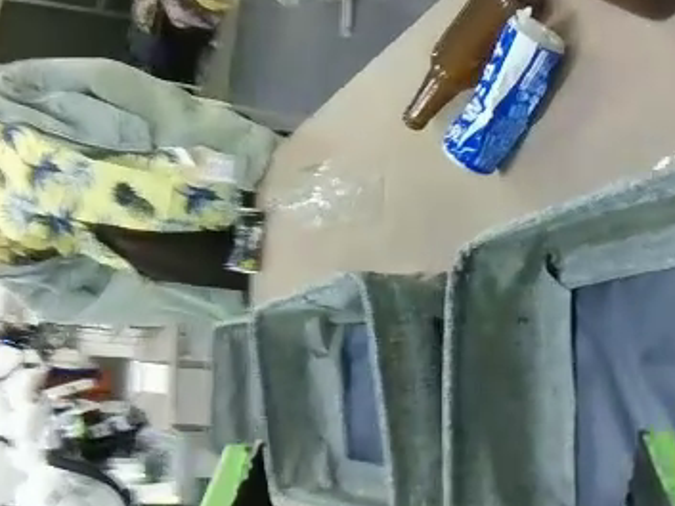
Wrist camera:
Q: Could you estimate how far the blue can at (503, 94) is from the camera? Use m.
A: 0.524 metres
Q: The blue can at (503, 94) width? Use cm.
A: 5.3 centimetres
